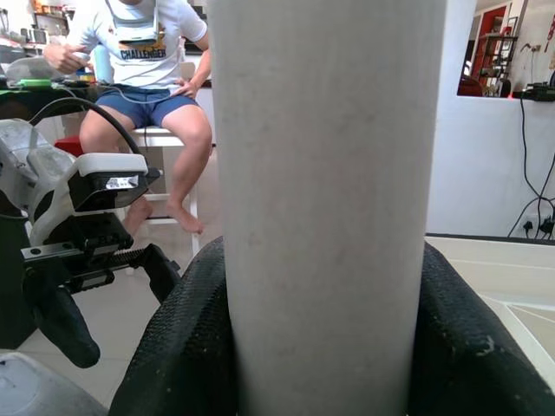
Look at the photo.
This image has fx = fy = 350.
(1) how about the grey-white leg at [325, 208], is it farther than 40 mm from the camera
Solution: Yep
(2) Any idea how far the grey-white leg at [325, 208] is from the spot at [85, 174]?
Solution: 219 mm
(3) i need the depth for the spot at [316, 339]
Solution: 56 mm
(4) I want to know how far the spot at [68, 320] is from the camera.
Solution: 221 mm
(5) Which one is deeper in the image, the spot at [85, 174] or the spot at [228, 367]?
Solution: The spot at [85, 174]
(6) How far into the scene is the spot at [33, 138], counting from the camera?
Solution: 297 mm
